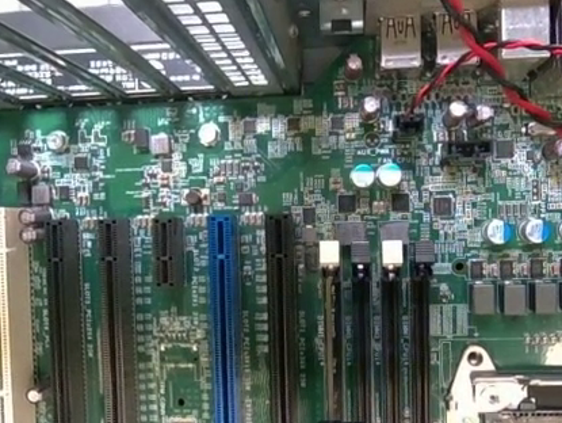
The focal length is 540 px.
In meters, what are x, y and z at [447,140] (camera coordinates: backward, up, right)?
(-0.182, 0.024, 0.057)

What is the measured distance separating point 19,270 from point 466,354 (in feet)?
0.543

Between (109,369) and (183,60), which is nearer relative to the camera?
(183,60)

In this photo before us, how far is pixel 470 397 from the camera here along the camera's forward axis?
183 mm

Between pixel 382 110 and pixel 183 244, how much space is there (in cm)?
8.7

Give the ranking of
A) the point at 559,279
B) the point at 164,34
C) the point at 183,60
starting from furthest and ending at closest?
the point at 559,279 > the point at 183,60 > the point at 164,34

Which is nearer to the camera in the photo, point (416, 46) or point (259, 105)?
point (416, 46)

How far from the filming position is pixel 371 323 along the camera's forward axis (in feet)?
0.620

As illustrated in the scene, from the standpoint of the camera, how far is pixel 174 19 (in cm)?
12.4

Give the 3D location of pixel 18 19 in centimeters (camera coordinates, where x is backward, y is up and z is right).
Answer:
(-12.7, 4.4, -6.1)

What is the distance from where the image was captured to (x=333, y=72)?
0.635 feet

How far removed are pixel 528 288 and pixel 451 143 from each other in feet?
0.190

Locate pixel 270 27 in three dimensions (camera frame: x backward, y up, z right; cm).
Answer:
(-13.6, 4.6, -0.3)

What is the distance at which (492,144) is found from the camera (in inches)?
6.95

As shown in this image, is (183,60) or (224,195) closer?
(183,60)

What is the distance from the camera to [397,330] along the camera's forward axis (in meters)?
0.185

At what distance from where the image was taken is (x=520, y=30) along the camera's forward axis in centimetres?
15.8

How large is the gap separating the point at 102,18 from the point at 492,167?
13.3 cm

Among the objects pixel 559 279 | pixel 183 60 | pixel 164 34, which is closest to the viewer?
pixel 164 34

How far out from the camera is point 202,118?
0.656 ft

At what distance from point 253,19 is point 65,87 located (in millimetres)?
90

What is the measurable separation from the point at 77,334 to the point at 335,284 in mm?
99

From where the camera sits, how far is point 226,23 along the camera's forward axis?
0.419ft
